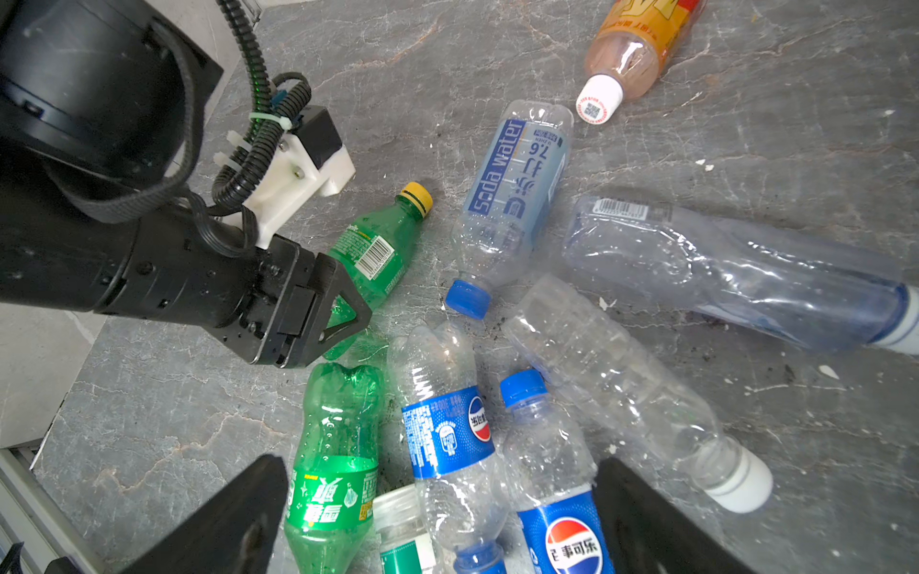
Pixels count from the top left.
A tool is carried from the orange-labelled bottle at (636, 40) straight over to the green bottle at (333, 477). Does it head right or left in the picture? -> left
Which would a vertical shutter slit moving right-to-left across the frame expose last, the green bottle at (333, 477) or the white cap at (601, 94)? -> the green bottle
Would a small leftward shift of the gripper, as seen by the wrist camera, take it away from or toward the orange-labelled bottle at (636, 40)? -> away from
